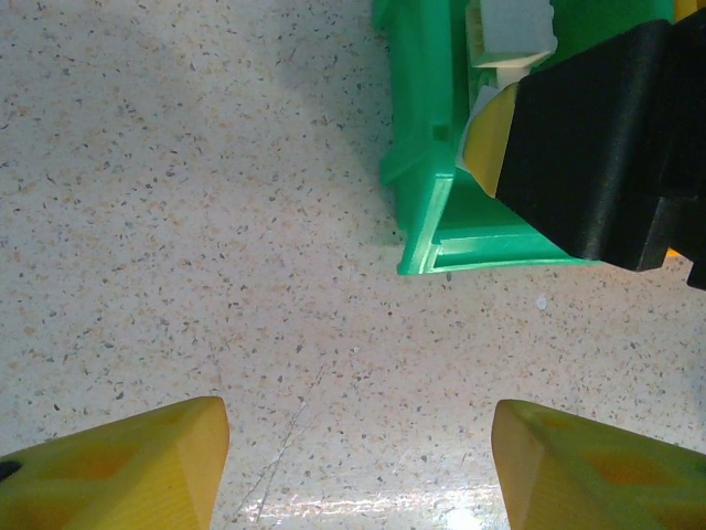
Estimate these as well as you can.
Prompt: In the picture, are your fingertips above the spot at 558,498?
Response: yes

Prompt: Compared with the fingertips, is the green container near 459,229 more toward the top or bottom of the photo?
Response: top

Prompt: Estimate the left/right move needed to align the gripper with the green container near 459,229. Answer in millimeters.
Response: right: 47 millimeters

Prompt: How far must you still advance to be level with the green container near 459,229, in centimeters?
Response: 12.3 centimeters

